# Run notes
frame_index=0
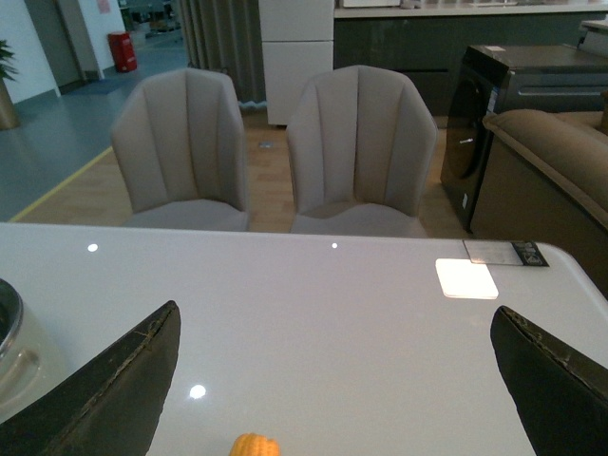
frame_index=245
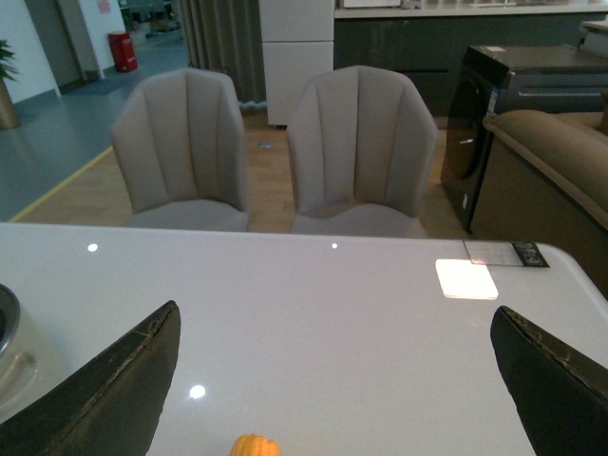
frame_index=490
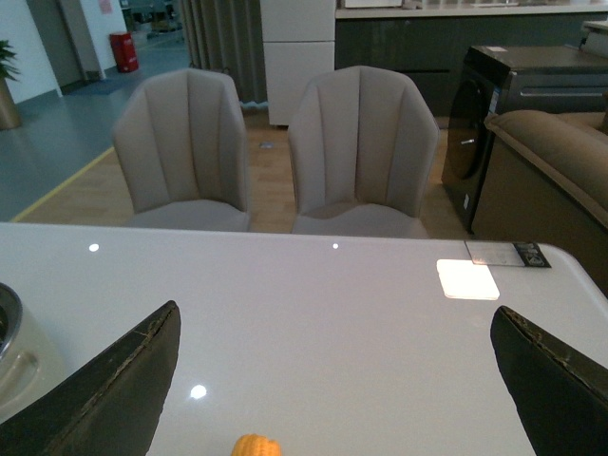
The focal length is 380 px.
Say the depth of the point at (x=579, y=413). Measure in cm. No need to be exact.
7 cm
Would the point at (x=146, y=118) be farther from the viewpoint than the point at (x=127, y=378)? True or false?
true
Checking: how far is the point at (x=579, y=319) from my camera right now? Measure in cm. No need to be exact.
57 cm
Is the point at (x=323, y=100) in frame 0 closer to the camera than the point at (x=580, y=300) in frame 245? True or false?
false
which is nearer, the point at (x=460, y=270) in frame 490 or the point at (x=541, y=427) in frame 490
the point at (x=541, y=427) in frame 490
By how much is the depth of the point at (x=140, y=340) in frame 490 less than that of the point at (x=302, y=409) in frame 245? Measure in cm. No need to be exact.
37 cm
